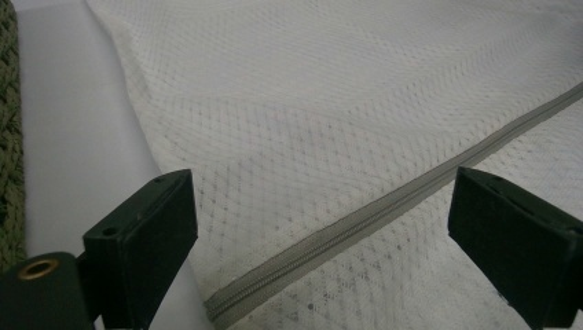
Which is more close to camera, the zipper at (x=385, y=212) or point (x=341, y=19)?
zipper at (x=385, y=212)

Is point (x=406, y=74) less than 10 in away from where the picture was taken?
Yes.

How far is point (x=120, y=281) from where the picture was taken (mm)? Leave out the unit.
61

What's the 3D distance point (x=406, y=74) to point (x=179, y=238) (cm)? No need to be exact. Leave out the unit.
20

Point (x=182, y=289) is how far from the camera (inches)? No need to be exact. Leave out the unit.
5

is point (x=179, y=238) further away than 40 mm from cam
Yes.

